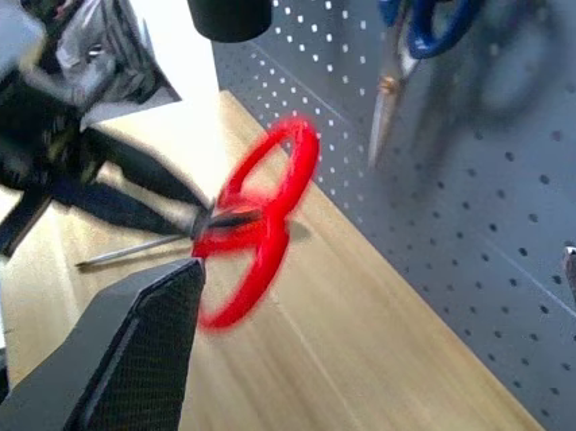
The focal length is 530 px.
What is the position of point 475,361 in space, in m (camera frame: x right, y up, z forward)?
(0.131, -0.103, 0.357)

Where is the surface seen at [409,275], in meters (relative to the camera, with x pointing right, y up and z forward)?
(0.098, -0.048, 0.417)

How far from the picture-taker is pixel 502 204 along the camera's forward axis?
0.950 ft

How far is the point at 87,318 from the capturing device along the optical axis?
0.076m

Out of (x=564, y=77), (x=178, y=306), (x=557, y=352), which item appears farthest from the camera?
(x=557, y=352)

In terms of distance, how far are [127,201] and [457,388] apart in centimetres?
24.0

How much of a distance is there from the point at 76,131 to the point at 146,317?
0.209 metres

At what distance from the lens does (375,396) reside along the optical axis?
0.343m

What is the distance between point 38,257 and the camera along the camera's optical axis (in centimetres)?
48.5

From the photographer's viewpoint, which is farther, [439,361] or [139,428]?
[439,361]

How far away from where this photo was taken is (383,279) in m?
0.427

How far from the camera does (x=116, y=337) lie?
2.80 inches

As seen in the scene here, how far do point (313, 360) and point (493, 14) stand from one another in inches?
9.71

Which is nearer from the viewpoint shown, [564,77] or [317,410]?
[564,77]

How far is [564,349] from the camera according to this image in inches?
11.14

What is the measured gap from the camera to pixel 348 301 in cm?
41.2

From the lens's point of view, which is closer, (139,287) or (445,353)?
(139,287)

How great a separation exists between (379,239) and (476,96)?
0.188 metres

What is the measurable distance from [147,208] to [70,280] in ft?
0.749

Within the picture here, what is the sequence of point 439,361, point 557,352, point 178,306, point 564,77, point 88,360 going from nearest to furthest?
point 88,360 < point 178,306 < point 564,77 < point 557,352 < point 439,361

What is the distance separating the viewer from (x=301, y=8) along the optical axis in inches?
16.99

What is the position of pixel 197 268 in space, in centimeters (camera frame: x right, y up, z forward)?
(-1.7, -1.0, 10.3)

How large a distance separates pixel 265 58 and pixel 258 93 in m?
0.065
